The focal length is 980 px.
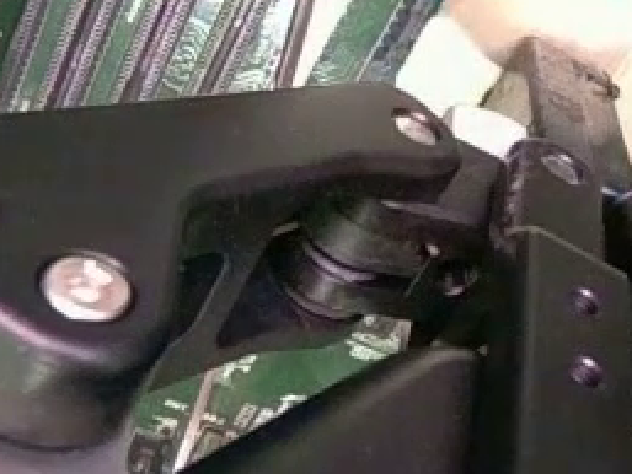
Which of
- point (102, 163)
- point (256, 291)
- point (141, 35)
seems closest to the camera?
point (102, 163)

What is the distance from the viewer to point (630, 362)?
84 mm

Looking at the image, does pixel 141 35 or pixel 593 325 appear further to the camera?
pixel 141 35

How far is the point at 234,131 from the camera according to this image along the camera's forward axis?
0.097 m

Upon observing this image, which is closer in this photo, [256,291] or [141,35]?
[256,291]

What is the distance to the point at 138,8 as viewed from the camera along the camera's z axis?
157 millimetres

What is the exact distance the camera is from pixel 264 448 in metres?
0.072

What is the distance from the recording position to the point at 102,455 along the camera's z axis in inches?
2.91

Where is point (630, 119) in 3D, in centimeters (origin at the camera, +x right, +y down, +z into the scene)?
(5.1, -1.9, 15.2)

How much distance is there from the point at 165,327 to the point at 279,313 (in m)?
0.037

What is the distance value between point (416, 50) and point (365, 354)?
72 millimetres

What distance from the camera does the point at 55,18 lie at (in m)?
0.160

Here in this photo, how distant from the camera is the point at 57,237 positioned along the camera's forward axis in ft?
0.247

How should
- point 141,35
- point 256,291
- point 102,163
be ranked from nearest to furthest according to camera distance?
point 102,163
point 256,291
point 141,35

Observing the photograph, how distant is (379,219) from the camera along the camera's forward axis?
10.7 centimetres

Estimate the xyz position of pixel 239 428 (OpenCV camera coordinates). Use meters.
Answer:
(-0.015, 0.040, 0.215)

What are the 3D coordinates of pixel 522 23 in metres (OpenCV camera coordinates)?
(0.032, -0.033, 0.145)

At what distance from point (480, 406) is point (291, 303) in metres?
0.036

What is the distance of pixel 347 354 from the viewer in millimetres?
199

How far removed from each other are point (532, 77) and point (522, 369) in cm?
7.3

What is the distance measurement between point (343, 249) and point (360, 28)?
58mm

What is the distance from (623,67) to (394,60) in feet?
0.126
